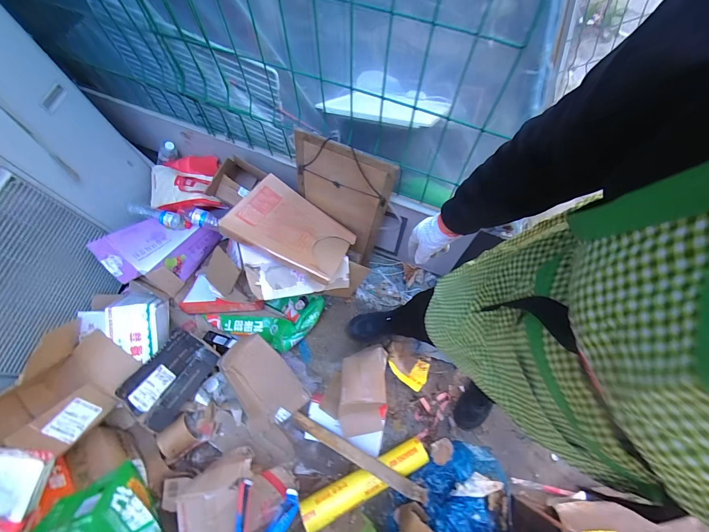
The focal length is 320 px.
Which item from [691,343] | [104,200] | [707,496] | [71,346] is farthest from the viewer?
[104,200]

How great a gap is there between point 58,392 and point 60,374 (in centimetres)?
5.2

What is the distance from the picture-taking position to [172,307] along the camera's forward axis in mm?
1257

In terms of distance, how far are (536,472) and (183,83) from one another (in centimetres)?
175.8

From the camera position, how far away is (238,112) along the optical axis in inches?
39.84

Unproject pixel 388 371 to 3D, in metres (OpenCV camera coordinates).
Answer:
(0.132, 0.412, 1.245)

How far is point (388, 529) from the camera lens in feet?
3.380

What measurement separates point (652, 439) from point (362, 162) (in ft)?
2.608

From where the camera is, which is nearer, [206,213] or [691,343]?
[691,343]

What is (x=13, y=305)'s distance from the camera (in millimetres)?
923

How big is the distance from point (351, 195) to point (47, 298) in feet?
3.312

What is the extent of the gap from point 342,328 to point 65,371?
92.4 centimetres

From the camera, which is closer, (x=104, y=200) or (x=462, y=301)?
(x=462, y=301)

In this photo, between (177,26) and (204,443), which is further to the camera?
(204,443)

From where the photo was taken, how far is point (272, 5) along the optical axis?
0.655 meters

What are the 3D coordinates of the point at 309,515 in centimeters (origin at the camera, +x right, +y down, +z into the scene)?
(-13.4, 74.8, 95.3)

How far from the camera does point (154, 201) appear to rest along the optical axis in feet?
4.220

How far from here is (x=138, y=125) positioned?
52.53 inches

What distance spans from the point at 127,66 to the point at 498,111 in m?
1.182

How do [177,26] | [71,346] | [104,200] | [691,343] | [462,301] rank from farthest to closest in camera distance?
[104,200]
[71,346]
[177,26]
[462,301]
[691,343]

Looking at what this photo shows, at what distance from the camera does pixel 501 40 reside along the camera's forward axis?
1.730ft

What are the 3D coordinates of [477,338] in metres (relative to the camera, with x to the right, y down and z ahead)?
(0.235, 0.138, 0.607)

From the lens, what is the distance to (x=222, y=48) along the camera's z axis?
0.819 metres
